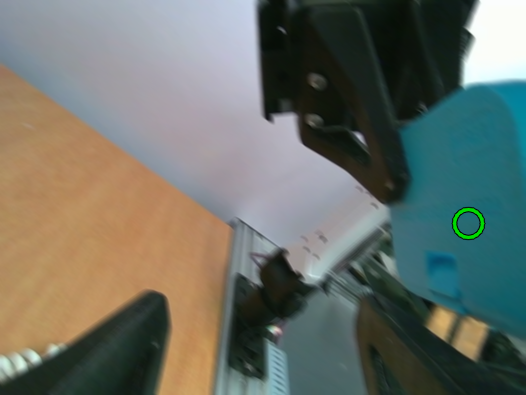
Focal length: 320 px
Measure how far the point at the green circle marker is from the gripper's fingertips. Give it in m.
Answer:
0.06
